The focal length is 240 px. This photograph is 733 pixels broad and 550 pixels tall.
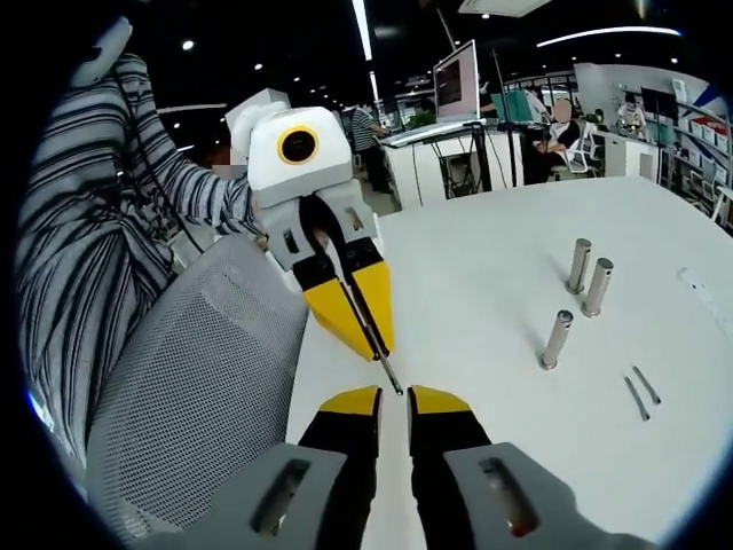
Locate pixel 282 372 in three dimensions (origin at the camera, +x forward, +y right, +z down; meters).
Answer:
(0.264, -0.121, 0.113)

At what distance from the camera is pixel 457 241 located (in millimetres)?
378

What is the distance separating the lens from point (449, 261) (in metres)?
0.34

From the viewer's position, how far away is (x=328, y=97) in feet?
12.00

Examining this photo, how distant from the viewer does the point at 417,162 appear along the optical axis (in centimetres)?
184.8

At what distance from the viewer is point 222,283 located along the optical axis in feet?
0.85

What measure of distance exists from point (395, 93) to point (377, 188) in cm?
215.0

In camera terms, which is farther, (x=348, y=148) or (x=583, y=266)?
(x=583, y=266)

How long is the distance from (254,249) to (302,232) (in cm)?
22.7

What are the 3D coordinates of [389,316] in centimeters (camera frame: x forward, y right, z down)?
(11.9, 0.4, 1.8)

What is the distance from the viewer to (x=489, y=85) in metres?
1.27

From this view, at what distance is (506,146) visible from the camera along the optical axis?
1577mm

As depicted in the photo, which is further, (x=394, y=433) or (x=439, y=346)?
(x=439, y=346)

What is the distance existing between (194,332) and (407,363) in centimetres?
23.0

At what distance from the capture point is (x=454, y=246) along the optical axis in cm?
36.7

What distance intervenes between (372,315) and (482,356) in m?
0.14

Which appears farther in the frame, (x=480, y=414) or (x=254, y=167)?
(x=480, y=414)
